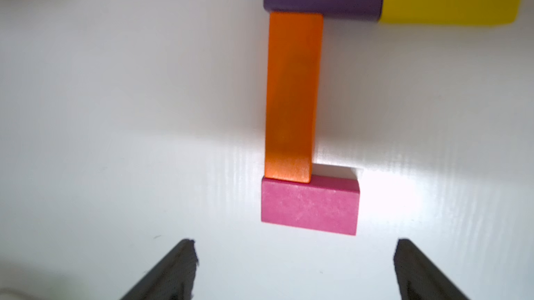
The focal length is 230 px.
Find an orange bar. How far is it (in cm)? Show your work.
Position in the image: (294, 33)
Endpoints: (267, 96), (316, 98)
Size in pixels = √((316 - 267)² + (98 - 96)²) = 49 px
Real size ≈ 2.8 cm
Distance from the camera = focal length · real size / size in pixels = 230 · 2.8 / 49 = 13.1 cm
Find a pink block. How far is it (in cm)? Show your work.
Position in the image: (318, 205)
Endpoints: (261, 197), (358, 207)
Size in pixels = √((358 - 261)² + (207 - 197)²) = 98 px
Real size ≈ 5.8 cm
Distance from the camera = focal length · real size / size in pixels = 230 · 5.8 / 98 = 13.6 cm
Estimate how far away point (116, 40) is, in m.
0.150
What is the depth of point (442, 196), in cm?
14.1
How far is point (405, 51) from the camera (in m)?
0.130
